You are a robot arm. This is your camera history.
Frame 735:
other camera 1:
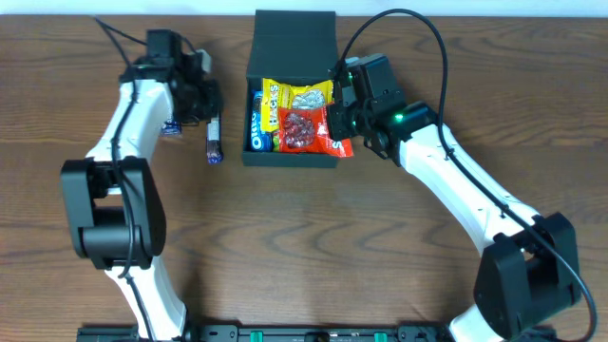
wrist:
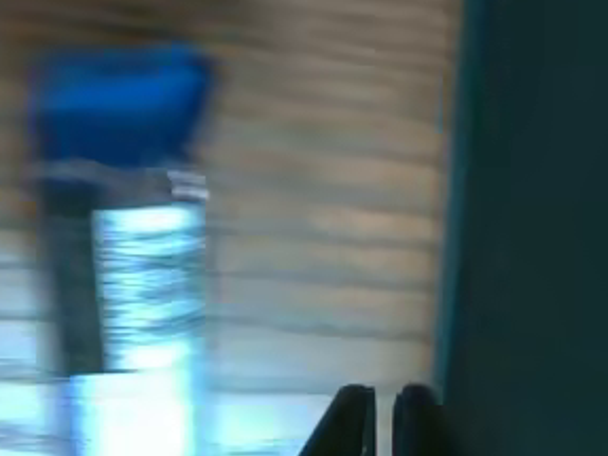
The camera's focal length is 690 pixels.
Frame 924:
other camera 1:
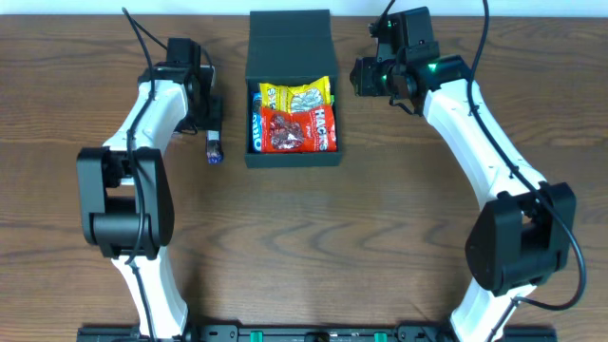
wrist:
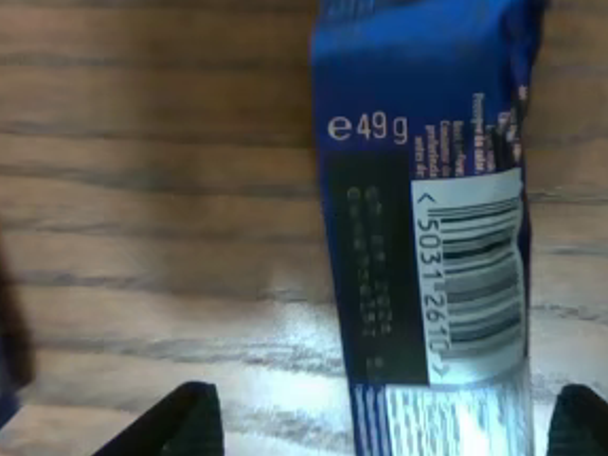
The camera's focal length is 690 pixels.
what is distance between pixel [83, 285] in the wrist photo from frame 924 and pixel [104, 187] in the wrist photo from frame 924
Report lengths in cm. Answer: 1.9 cm
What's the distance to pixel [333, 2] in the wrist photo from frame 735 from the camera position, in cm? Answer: 15.9 cm
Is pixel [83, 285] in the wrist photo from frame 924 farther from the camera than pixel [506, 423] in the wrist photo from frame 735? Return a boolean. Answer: false
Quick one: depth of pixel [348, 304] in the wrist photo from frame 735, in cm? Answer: 17.5 cm
